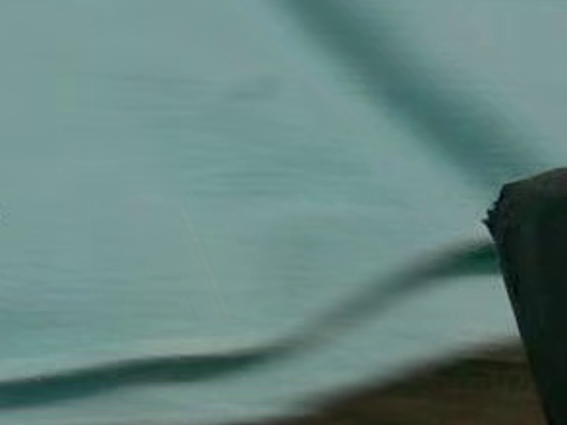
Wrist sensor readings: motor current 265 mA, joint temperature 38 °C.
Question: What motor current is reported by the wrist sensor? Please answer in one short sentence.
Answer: The reported motor current is 265 mA.

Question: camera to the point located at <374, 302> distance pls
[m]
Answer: Looking through the camera, the point located at <374, 302> is about 0.182 metres away.

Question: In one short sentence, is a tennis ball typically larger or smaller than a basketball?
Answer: A tennis ball is typically smaller than a basketball.

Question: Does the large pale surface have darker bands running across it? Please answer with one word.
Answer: Yes

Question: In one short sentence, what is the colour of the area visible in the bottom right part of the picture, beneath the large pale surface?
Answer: That area is brown.

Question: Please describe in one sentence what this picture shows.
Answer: The picture shows a blurry close-up of a pale blue-green, fabric-like surface crossed by darker bands, with a dark gripper finger at the right edge and a brown area below.

